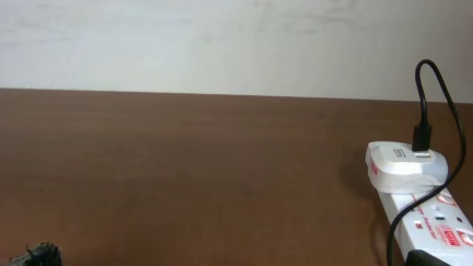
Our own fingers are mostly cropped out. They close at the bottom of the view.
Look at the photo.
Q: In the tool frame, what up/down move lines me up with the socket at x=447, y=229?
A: The up/down offset of the socket at x=447, y=229 from the tool axis, in gripper coordinates, is 131 mm down.
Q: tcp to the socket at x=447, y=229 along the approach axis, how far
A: 174 mm along the approach axis.
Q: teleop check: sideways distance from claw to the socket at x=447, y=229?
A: For the socket at x=447, y=229: 184 mm to the right.
